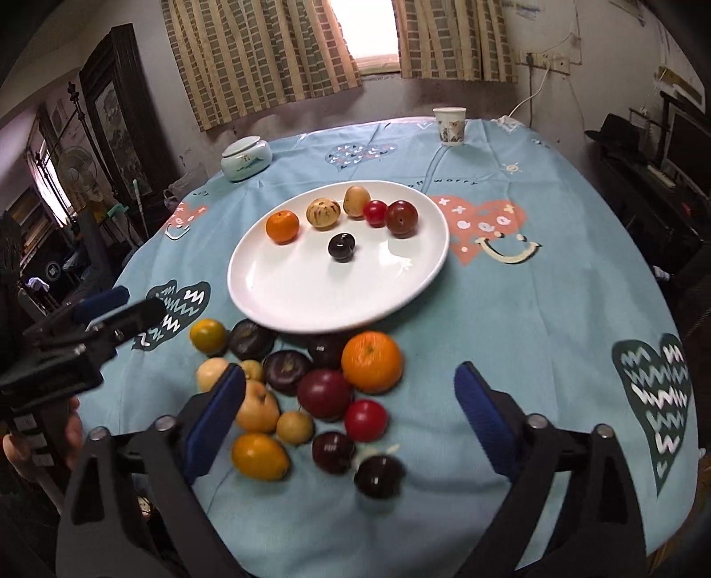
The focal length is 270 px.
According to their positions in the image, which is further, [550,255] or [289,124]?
[289,124]

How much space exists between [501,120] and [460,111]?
23.8 centimetres

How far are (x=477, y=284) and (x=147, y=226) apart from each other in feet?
6.506

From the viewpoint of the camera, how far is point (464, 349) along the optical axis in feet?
0.697

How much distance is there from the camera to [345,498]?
15.0 centimetres

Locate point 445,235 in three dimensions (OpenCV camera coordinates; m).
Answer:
(0.095, -0.056, 0.262)

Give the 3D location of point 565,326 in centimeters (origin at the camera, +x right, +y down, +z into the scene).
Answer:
(19.6, 3.3, 19.2)

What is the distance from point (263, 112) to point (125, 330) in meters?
1.405

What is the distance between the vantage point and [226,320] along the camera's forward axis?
29.4 cm

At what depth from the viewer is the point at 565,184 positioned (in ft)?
1.030

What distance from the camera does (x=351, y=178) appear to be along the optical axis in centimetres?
46.6

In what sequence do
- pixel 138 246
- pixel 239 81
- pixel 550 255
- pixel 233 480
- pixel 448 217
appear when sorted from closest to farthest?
pixel 233 480 → pixel 550 255 → pixel 448 217 → pixel 239 81 → pixel 138 246

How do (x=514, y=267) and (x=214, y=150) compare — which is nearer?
(x=514, y=267)

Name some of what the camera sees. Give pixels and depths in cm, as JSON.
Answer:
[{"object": "dark red plum", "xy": [401, 217], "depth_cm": 29.7}, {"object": "paper cup", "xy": [450, 126], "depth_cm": 47.0}, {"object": "lidded ceramic jar", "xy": [246, 158], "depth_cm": 56.9}, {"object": "white plate", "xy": [311, 293], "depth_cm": 28.8}]

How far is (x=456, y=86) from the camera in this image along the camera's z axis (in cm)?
86.3

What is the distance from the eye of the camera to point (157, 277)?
0.384 metres

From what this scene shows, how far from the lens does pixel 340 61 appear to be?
32.87 inches

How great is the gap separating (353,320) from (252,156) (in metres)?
0.556
